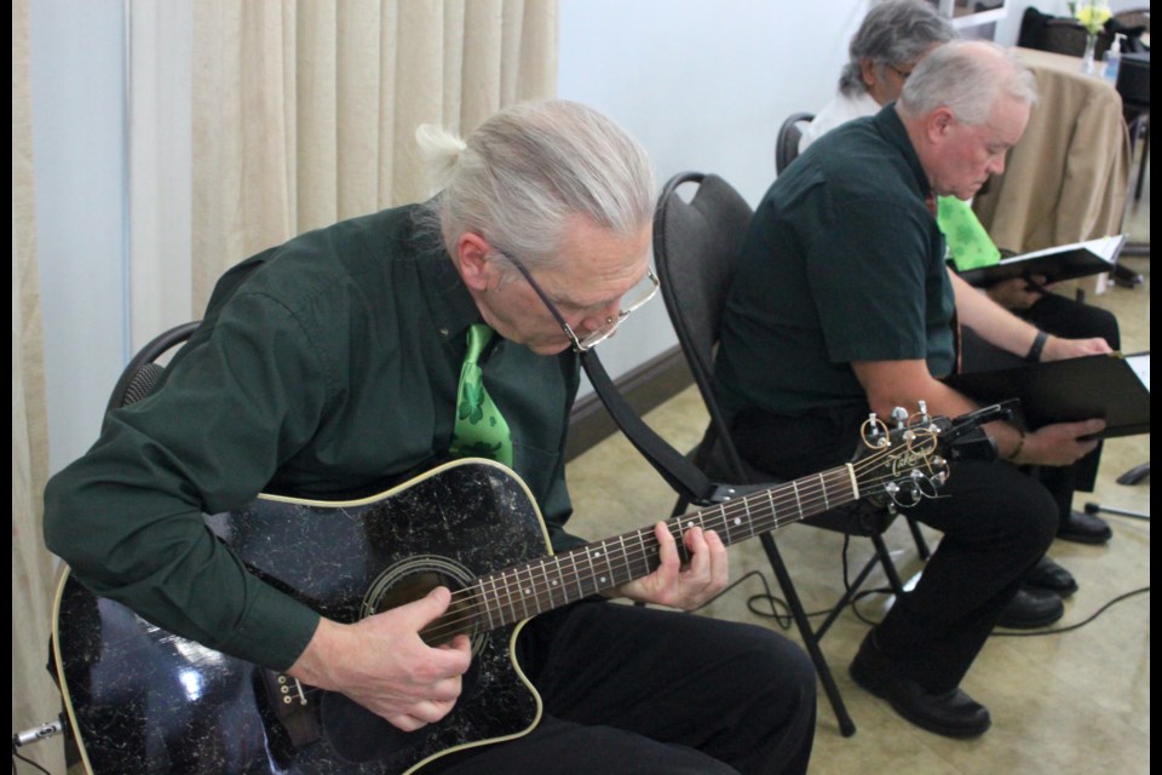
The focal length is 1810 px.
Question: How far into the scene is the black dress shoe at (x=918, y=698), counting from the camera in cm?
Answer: It's roughly 329 cm from the lens.

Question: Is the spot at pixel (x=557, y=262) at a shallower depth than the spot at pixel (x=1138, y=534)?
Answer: Yes.

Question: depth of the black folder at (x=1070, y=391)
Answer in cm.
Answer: The depth is 301 cm.

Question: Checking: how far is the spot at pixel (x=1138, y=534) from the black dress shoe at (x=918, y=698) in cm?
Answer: Looks like 100 cm.

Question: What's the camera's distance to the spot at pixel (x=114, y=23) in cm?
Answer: About 269 cm.

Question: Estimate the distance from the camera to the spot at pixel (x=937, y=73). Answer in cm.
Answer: Maybe 316 cm.

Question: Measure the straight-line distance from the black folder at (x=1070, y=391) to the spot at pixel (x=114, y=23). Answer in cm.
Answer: approx 164 cm

